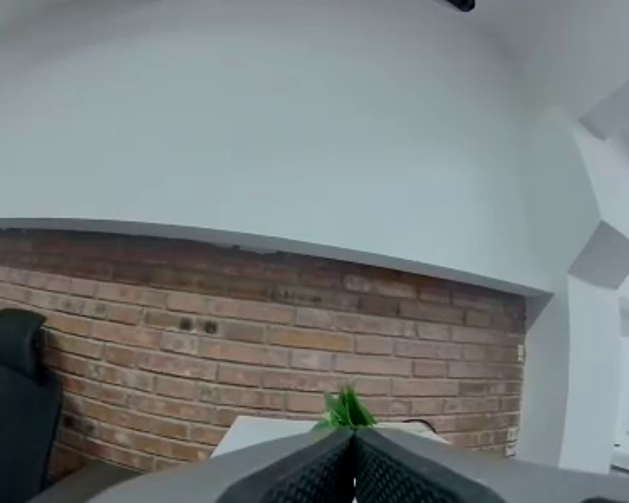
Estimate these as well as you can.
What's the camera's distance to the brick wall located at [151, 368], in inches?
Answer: 23.0 inches from the camera.
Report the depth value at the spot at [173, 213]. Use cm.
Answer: It's 59.7 centimetres away.
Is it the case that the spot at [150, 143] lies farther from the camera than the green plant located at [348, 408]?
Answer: Yes.
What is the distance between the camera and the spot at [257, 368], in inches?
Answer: 23.9 inches, roughly.
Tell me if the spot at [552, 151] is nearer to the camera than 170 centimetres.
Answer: Yes.
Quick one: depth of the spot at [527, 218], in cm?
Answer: The spot at [527, 218] sits about 69.9 centimetres away.
